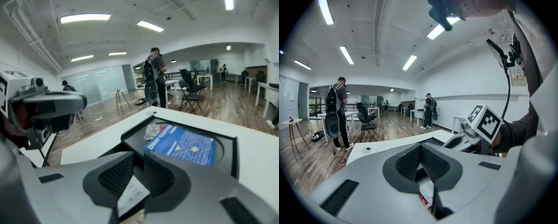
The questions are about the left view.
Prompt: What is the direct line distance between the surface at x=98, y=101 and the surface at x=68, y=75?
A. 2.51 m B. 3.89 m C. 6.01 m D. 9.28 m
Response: A. 2.51 m

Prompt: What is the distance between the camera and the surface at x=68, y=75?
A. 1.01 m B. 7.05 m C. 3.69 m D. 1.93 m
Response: C. 3.69 m

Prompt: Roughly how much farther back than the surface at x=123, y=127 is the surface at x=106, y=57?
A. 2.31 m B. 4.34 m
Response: B. 4.34 m

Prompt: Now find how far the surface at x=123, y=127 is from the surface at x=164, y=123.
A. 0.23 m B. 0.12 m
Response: A. 0.23 m

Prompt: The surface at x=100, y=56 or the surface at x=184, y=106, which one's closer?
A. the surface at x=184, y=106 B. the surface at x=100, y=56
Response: A. the surface at x=184, y=106

